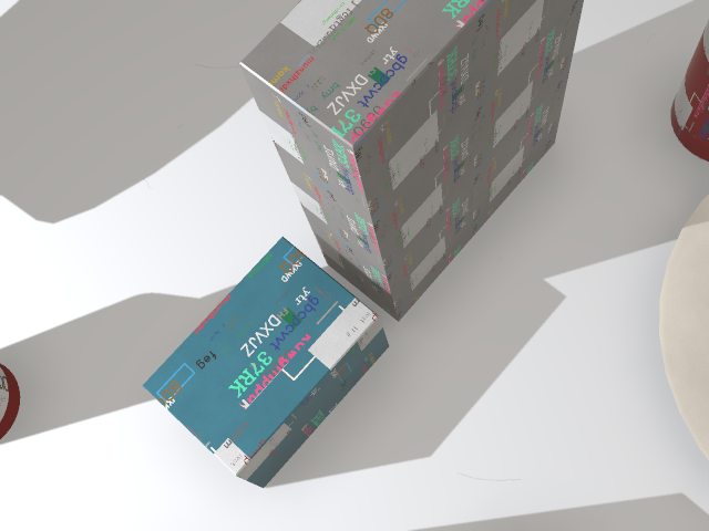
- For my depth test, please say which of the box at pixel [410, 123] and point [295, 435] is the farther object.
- Point [295, 435] is the more distant one.
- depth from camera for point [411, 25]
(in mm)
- Its depth is about 338 mm.
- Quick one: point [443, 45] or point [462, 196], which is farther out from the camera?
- Point [462, 196], by depth.
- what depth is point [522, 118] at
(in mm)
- Approximately 476 mm.
